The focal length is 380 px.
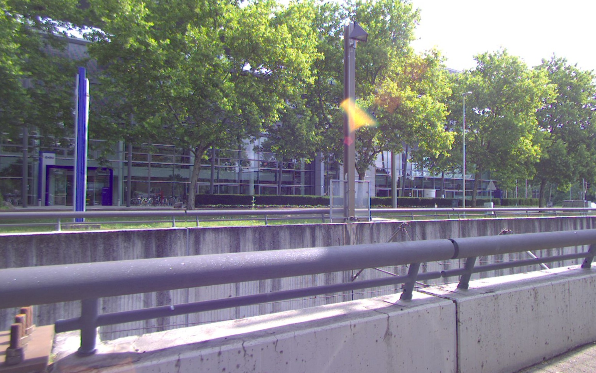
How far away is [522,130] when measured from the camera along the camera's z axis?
32.6 meters

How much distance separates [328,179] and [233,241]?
46.7 metres

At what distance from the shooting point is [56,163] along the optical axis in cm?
3586

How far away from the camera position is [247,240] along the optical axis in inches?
401

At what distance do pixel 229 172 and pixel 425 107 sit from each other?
33.2 meters

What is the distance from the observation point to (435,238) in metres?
13.8

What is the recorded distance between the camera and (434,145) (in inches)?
1059

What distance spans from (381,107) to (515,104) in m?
21.8

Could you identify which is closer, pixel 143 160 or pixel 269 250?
pixel 269 250

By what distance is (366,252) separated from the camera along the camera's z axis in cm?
1224

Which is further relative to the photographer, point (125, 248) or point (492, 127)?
point (492, 127)

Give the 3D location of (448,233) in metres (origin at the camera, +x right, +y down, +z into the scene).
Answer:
(5.64, 1.68, 14.17)

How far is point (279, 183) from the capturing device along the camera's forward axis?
4318 centimetres

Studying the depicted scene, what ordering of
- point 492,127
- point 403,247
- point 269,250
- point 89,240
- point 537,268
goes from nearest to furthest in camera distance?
1. point 89,240
2. point 269,250
3. point 403,247
4. point 537,268
5. point 492,127

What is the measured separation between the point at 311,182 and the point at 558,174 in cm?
2921

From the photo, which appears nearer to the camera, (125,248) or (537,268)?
(125,248)

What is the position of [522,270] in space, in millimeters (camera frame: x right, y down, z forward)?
(9915, 3559, 16581)

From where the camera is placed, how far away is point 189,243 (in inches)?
369

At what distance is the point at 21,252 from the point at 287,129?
17.3 m

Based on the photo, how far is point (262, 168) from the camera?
55768 mm

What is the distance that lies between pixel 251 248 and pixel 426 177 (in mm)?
67996

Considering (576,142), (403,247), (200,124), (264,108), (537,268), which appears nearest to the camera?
(403,247)

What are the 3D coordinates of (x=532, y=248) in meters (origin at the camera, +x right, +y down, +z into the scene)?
(10.65, 2.71, 17.04)
